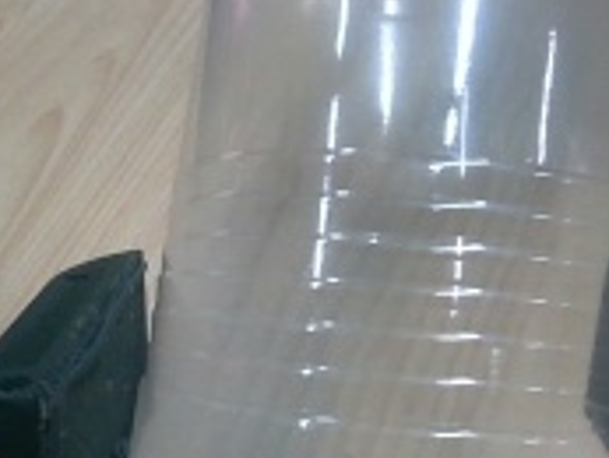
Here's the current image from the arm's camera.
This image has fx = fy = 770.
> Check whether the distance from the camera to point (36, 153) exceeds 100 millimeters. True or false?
true
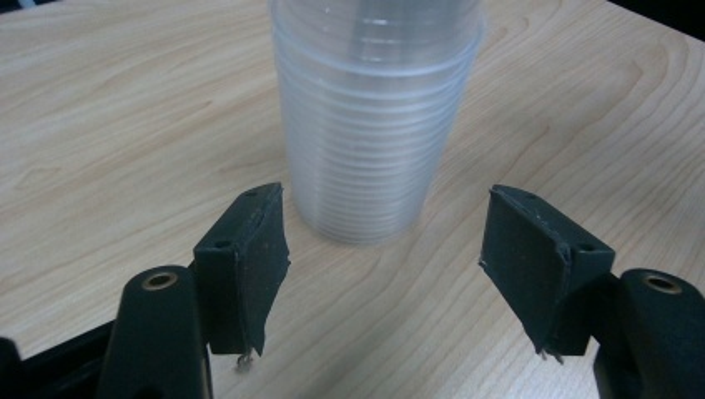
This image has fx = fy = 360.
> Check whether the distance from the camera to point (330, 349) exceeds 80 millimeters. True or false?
true
